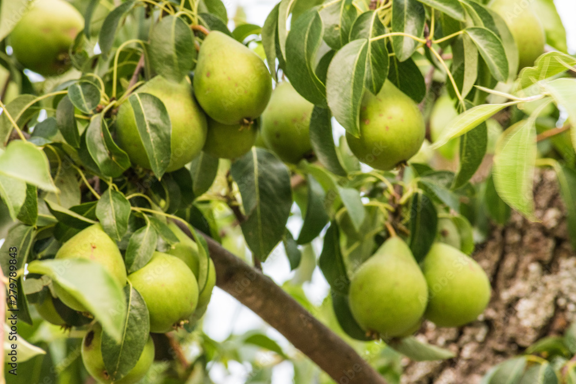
Need depth of the cluster of pears at <205, 105> from the camera. -> The camera is separated from the cluster of pears at <205, 105> by 64.1 centimetres.
open gripper how much for the ripe pear at <389, 291>? -> Side to side, the width of the ripe pear at <389, 291> is about 6.2 centimetres.
How far does the green leaf at <262, 198> sit from the ripe pear at <389, 291>? -> In the real scene, the ripe pear at <389, 291> and the green leaf at <262, 198> are separated by 12.6 centimetres, point to point.
